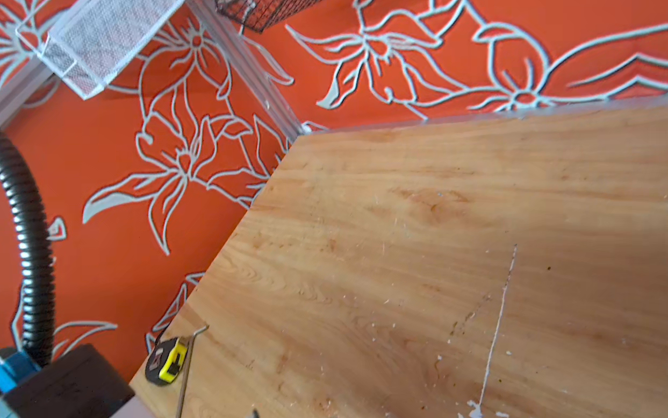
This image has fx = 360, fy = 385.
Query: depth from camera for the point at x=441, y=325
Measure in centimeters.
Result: approx. 39.9 cm
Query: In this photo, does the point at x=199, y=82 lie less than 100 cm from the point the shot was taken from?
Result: yes
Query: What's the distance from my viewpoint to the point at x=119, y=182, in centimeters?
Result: approx. 64.2 cm
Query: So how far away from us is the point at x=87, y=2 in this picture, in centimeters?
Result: approx. 46.1 cm
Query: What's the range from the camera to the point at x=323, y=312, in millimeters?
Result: approx. 493 mm
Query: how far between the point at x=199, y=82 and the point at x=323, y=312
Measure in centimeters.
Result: approx. 52.7 cm
